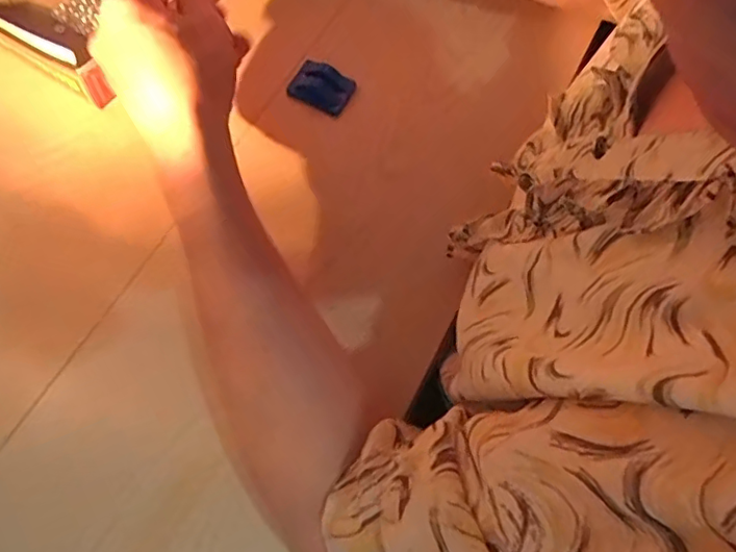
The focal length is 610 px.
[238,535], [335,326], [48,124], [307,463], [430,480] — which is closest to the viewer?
[430,480]

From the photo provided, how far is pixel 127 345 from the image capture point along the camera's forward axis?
14.90 inches

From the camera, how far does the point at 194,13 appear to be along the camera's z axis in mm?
360

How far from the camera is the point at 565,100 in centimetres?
34.1

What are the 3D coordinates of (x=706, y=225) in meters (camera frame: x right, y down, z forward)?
(0.106, -0.016, 0.188)

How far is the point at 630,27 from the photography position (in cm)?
29.3

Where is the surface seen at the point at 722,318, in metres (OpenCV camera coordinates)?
(0.094, 0.011, 0.160)

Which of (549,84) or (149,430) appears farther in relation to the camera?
(549,84)

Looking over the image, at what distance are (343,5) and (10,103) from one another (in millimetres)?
264

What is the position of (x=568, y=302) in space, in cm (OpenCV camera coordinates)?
(8.0, 1.1, 24.1)

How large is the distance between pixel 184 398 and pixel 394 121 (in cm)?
25.2

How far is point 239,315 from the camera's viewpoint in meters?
0.29

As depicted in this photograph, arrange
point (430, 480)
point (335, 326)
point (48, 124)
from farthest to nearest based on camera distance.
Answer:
point (48, 124) > point (335, 326) > point (430, 480)

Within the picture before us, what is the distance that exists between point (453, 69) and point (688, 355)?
1.243 feet

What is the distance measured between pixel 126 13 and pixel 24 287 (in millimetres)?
181

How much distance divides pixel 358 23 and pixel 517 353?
1.186ft

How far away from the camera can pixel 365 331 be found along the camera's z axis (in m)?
0.40

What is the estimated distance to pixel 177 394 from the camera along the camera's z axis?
37.2cm

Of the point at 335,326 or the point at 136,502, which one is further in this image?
the point at 335,326

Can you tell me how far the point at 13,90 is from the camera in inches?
17.27

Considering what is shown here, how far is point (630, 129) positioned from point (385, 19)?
0.29 metres

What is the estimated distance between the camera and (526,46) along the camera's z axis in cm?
50.1
